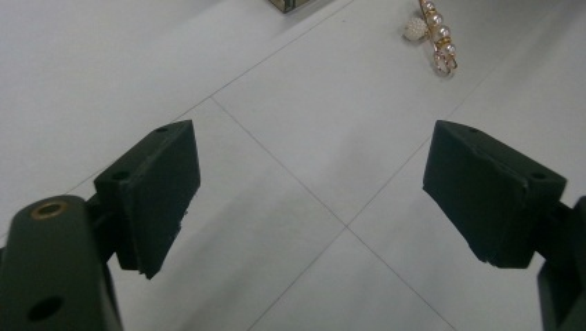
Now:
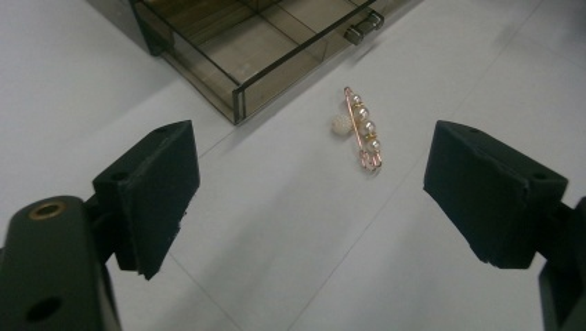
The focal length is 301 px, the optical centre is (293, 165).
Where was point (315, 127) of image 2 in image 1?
[386, 33]
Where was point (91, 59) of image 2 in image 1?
out of view
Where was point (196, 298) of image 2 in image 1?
[276, 172]
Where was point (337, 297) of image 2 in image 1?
[414, 182]
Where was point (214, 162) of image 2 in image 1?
[287, 58]
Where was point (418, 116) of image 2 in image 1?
[493, 27]
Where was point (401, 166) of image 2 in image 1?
[476, 71]
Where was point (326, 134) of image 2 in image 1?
[398, 39]
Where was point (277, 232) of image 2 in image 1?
[351, 122]
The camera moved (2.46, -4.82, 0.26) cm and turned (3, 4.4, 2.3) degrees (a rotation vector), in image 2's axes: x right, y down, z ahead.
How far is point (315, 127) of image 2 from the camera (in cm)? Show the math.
Same point in image 1: (386, 33)
Lens distortion: small
Without the rotation = (386, 33) rotated by (-3, -4.4, -2.3) degrees = (355, 51)
Shift in y = 51 - 127 = -76 px
Pixels from centre = 51 - 165 = -114 px
Depth = (focal length × move down - pixels from centre × move ahead) / shift = (301 × (-4.82) - (-114) × 0.26) / (-76) = (-1450.82 - (-29.64)) / (-76) = -1421.18 / (-76) = 18.7 cm
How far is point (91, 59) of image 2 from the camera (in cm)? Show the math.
Same point in image 1: out of view, so can't triangulate
Depth by eye ≈ 19.0 cm
